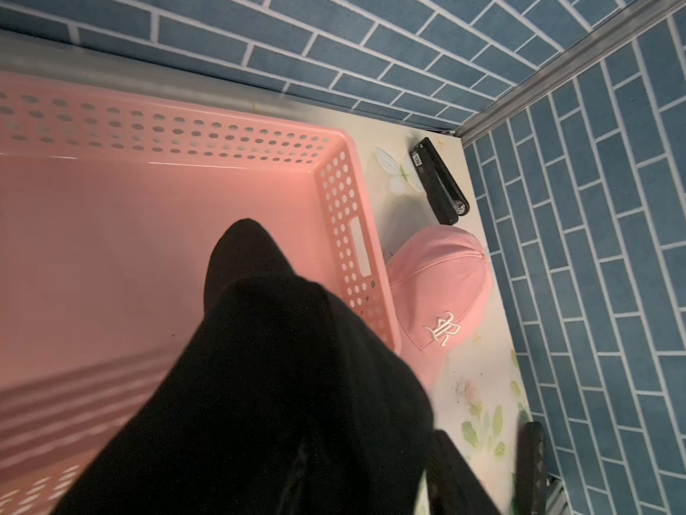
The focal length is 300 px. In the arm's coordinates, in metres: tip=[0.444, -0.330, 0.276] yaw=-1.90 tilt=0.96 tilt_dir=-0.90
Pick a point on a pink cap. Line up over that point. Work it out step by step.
Pink cap: pixel (439, 273)
Going straight down, the gripper lands at: (207, 388)
Gap right in the picture ≈ 0.232 m
Gap up in the picture ≈ 0.124 m
Picture right, in the arm's axes = (cos(yaw), sin(yaw)) = (cos(-1.90), sin(-1.90)) = (-0.323, -0.946)
Picture up, in the arm's axes = (-sin(yaw), cos(yaw)) = (0.946, -0.323)
Move = gap right × picture right + gap up × picture up = 0.232 × (-0.323, -0.946) + 0.124 × (0.946, -0.323) = (0.042, -0.260) m
New position = tip + move = (0.444, -0.330) + (0.042, -0.260) = (0.486, -0.590) m
Distance to move = √(0.042² + (-0.260)²) = 0.263 m
Lined up before moving (within 0.02 m)? 0.263 ≥ 0.02, so no
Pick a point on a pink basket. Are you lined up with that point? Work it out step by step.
Pink basket: pixel (101, 185)
Going straight down, the gripper lands at: (207, 388)
Gap right in the picture ≈ -0.111 m
Gap up in the picture ≈ 0.167 m
Picture right, in the arm's axes = (cos(yaw), sin(yaw)) = (cos(-1.90), sin(-1.90)) = (-0.323, -0.946)
Picture up, in the arm's axes = (-sin(yaw), cos(yaw)) = (0.946, -0.323)
Move = gap right × picture right + gap up × picture up = -0.111 × (-0.323, -0.946) + 0.167 × (0.946, -0.323) = (0.194, 0.051) m
New position = tip + move = (0.444, -0.330) + (0.194, 0.051) = (0.638, -0.279) m
Distance to move = √(0.194² + 0.051²) = 0.201 m
Lined up (within 0.02 m)? 0.201 ≥ 0.02, so no
